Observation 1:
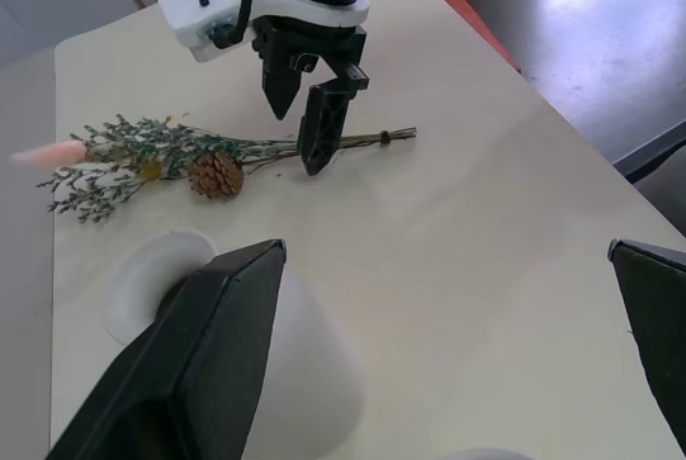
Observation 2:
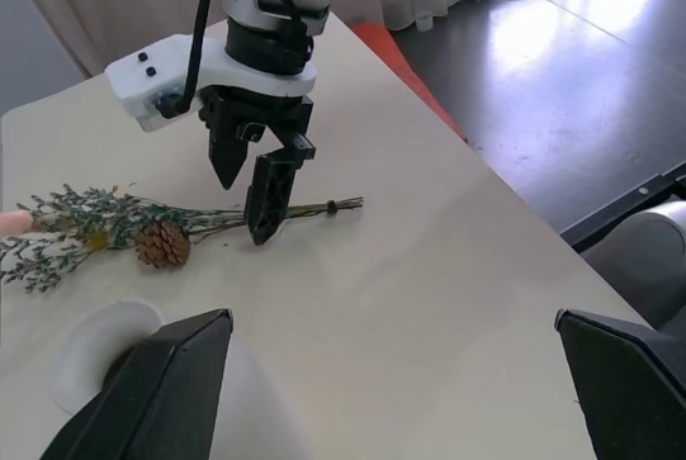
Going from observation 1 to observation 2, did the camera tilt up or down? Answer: Up.
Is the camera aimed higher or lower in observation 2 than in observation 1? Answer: Higher.
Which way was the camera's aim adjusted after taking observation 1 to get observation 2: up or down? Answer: Up.
